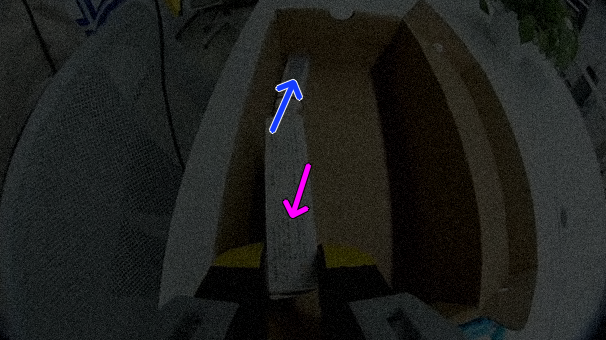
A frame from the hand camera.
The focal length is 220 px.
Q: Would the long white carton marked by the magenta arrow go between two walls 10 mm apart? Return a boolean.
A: false
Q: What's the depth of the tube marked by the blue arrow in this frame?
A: Depth: 234 mm.
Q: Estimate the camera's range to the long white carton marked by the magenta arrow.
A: Close to 121 mm.
